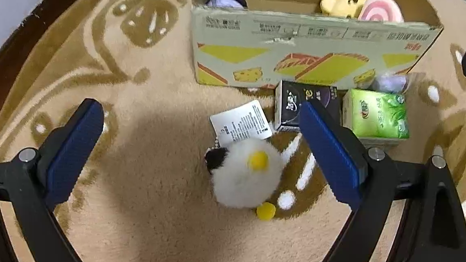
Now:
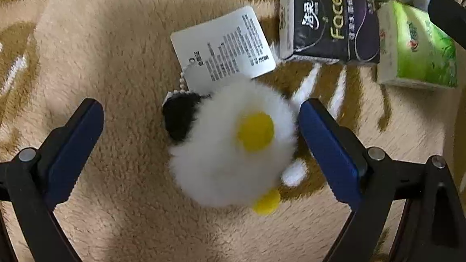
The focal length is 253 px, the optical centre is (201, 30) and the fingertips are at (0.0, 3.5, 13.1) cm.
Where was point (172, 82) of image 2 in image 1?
[210, 143]
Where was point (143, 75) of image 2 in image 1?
[192, 139]
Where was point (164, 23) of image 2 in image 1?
[206, 109]
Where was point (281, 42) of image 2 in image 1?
[275, 120]
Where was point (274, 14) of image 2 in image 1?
[272, 105]
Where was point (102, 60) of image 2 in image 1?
[166, 129]
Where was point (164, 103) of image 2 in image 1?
[205, 154]
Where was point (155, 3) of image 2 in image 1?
[200, 98]
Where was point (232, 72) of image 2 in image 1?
[246, 137]
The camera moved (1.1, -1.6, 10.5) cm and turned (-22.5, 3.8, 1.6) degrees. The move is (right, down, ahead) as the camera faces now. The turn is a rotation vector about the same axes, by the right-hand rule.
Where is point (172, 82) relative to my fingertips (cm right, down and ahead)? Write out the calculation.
Same point in image 1: (210, 143)
Lens distortion: too large to triangulate
Depth by eye ≈ 14.0 cm
Right of the camera = (x − centre x) × depth ÷ focal length = (172 − 201) × 14.0 ÷ 253 = -1.6 cm
Down from the camera = (y − centre y) × depth ÷ focal length = (82 − 30) × 14.0 ÷ 253 = 2.9 cm
From the fingertips = (right, down, depth) − fingertips = (-1.6, 2.9, 14.0) − (0.0, 3.5, 13.1) = (-1.6, -0.6, 0.9) cm
Between the fingers? maybe
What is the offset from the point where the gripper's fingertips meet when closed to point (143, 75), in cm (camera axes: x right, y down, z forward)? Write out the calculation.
Same point in image 1: (192, 139)
Lens distortion: too large to triangulate
Depth by eye ≈ 14.2 cm
Right of the camera ≈ -3.4 cm
Down from the camera ≈ 2.6 cm
From the fingertips = (right, down, depth) − fingertips = (-3.4, 2.6, 14.2) − (0.0, 3.5, 13.1) = (-3.4, -0.9, 1.1) cm
Between the fingers? maybe
